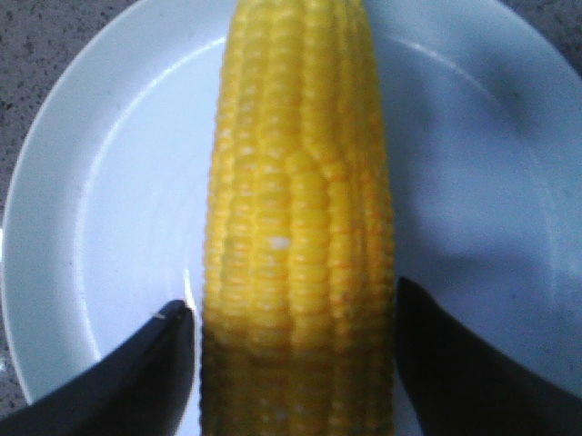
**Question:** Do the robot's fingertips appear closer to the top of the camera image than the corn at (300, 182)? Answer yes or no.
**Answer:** No.

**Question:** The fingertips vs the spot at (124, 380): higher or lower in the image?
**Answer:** Higher.

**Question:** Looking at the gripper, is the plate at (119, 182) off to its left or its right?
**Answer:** Left.

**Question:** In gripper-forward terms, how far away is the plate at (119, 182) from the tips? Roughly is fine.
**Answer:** ~5cm.

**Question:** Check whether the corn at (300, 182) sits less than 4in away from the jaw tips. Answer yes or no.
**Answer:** Yes.

